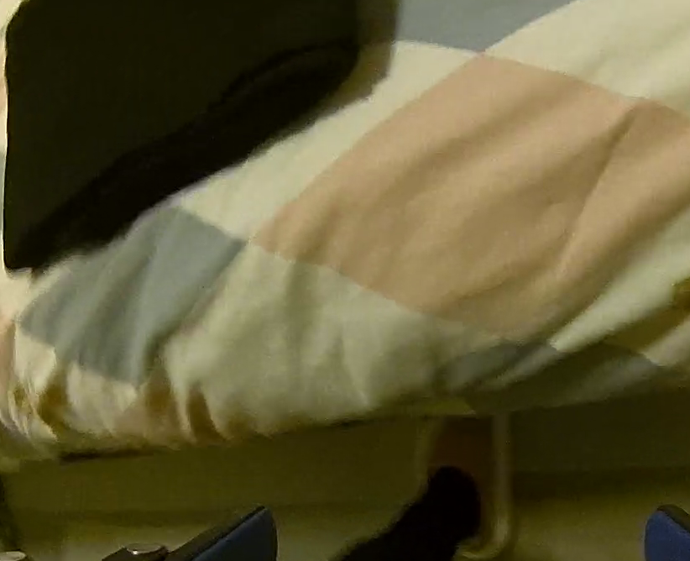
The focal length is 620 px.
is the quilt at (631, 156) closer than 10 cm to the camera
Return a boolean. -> False
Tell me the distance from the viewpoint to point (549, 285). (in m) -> 0.260 m.
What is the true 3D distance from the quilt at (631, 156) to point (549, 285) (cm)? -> 6.6 cm.
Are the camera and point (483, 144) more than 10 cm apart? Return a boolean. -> True
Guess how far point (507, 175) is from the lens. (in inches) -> 10.1 in.
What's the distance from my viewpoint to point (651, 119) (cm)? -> 22.6 cm.
